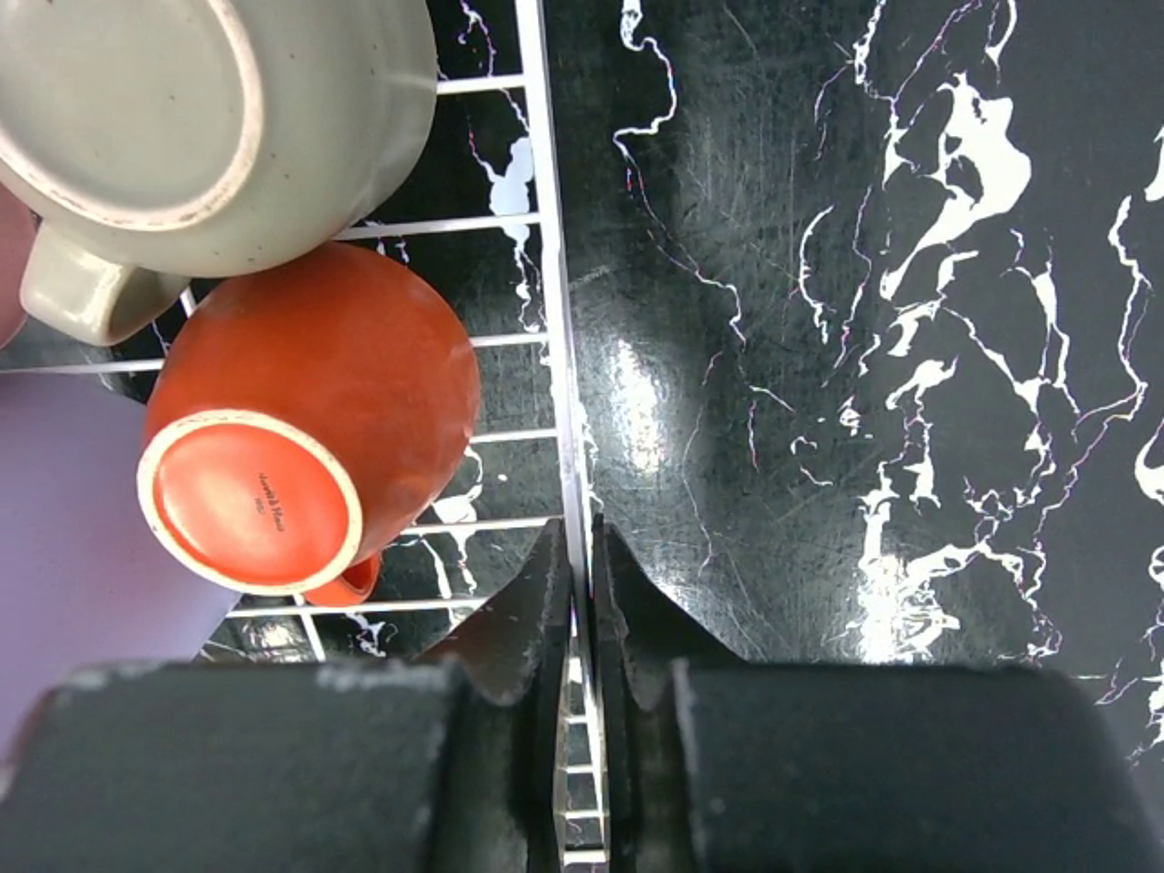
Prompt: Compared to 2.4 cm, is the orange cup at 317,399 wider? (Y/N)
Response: Y

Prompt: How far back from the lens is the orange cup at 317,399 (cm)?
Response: Approx. 11.9 cm

